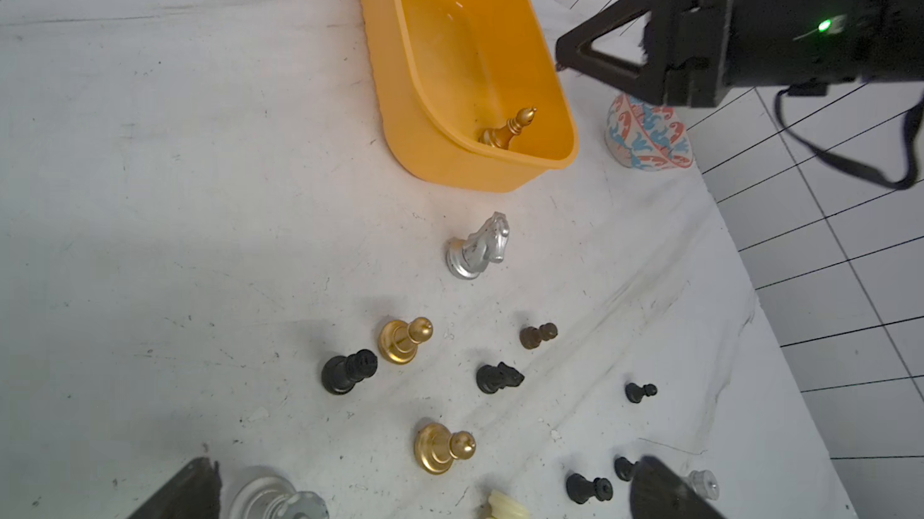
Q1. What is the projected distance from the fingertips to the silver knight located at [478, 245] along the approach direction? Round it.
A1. 20 centimeters

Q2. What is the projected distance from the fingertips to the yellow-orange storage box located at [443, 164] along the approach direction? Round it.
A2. 23 centimeters

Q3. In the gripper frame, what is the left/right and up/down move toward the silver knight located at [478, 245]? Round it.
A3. 4 centimeters to the right; 5 centimeters down

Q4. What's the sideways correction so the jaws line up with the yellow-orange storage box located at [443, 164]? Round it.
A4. 2 centimeters to the right

